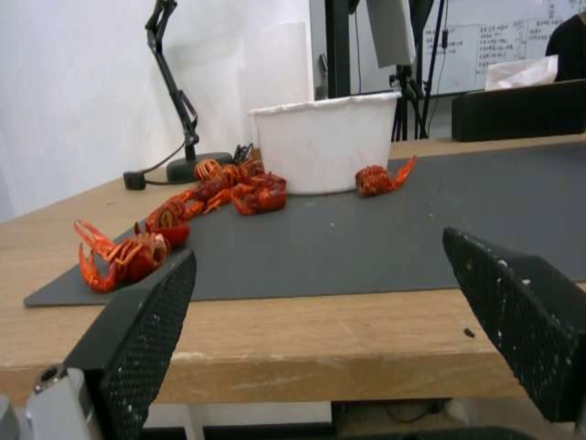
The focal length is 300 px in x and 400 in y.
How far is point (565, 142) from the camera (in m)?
0.54
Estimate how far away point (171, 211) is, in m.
0.30
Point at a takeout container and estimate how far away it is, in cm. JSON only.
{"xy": [314, 144], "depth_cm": 37.3}
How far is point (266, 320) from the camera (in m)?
0.19
